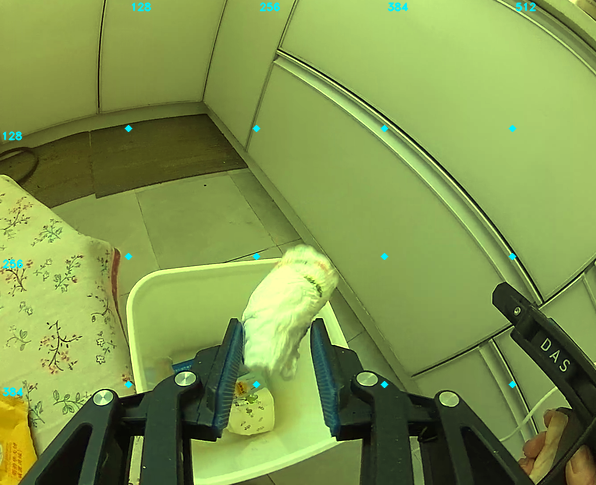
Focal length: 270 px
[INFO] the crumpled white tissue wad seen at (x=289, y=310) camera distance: 10.6 centimeters
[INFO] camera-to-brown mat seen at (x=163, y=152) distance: 78.9 centimeters
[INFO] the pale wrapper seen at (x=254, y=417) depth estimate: 38.7 centimeters
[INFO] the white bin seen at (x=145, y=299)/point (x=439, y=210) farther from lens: point (x=439, y=210)
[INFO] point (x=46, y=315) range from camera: 18.4 centimeters
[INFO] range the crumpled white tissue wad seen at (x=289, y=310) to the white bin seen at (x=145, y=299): 21.8 centimeters
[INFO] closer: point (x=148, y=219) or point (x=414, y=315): point (x=414, y=315)
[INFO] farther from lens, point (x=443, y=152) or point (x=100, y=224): point (x=100, y=224)
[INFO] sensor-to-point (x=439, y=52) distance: 29.7 centimeters
